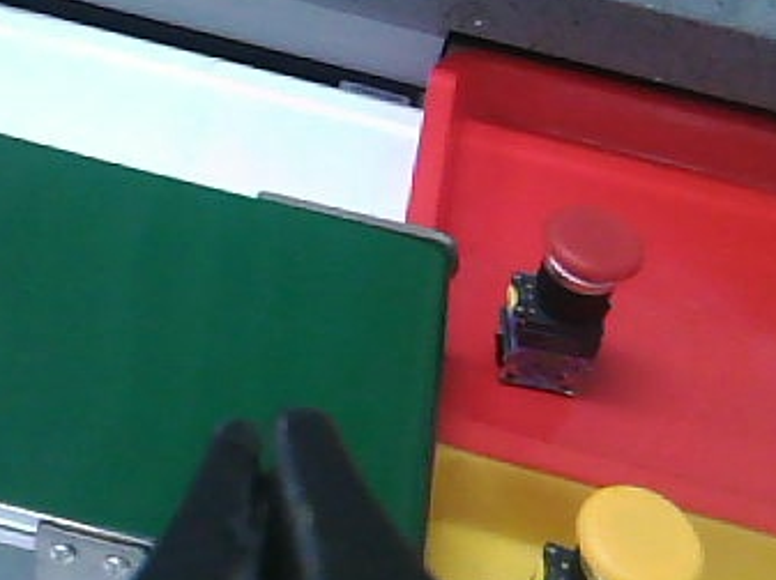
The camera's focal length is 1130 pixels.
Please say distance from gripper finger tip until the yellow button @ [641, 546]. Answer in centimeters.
25.5 centimeters.
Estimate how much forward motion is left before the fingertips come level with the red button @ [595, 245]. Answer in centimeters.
30.0 centimeters.
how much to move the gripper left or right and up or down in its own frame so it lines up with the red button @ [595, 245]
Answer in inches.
Right 4.8 inches / down 3.8 inches.
